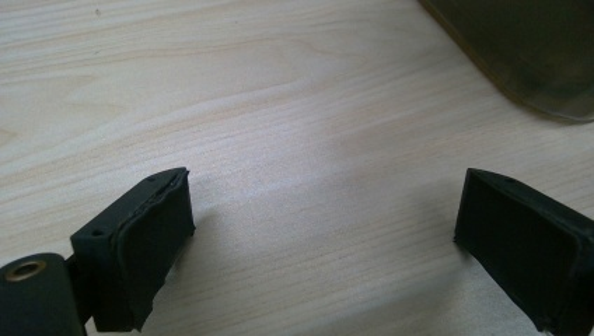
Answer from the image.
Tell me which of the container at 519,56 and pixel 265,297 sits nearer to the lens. Pixel 265,297 sits closer.
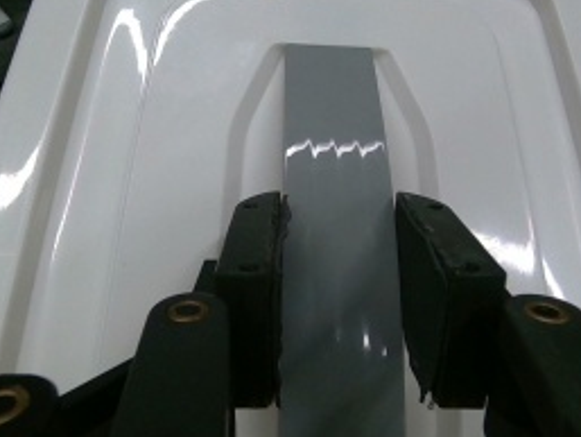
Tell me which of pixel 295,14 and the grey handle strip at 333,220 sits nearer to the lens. The grey handle strip at 333,220 sits closer.
